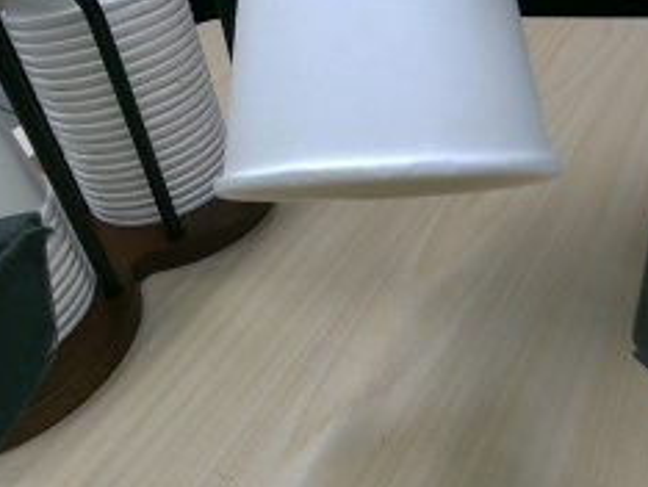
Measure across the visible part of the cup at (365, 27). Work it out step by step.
Real size: about 6.0 cm
Edge pixels: (236, 27), (522, 27)
Size in the image = 522 - 236 = 286 px
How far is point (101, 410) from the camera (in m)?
0.20
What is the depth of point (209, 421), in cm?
19.1
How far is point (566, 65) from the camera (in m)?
0.35
